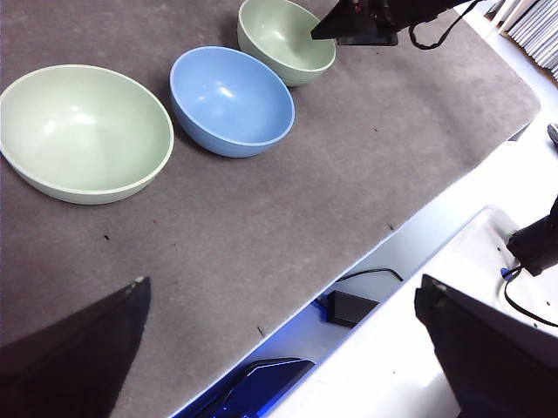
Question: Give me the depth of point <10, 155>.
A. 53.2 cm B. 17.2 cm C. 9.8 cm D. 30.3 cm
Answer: D

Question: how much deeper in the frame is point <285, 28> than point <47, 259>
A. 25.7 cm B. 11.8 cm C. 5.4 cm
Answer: A

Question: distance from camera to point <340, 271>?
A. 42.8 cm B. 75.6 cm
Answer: A

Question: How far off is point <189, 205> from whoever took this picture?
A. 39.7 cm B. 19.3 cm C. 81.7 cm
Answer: A

